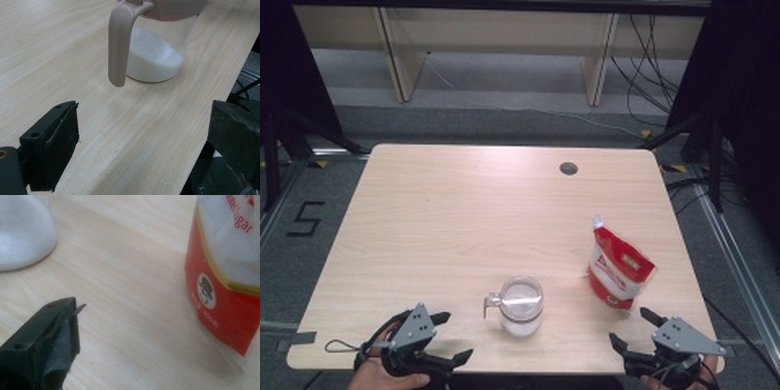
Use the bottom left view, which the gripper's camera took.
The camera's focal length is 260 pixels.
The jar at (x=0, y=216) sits 18.9cm from the camera.
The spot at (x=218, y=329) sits 16.4cm from the camera.
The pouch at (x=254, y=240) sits 11.2cm from the camera.
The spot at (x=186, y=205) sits 30.2cm from the camera.
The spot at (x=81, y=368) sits 16.4cm from the camera.
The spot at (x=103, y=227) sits 27.0cm from the camera.
